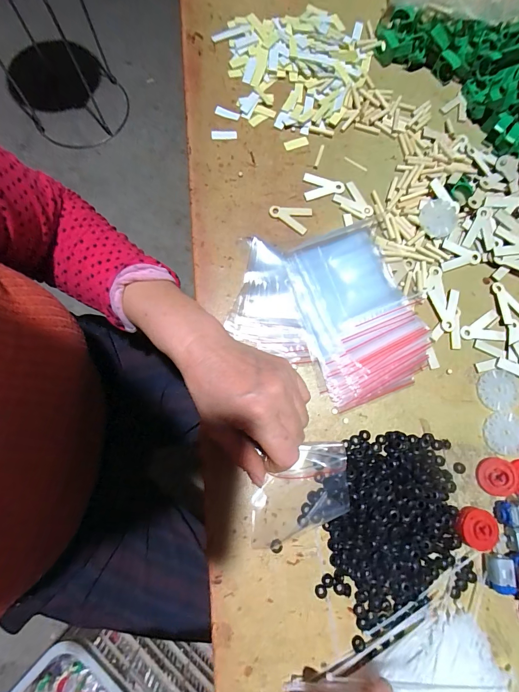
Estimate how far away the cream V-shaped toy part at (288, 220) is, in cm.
34.1
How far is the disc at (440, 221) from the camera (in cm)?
34.1
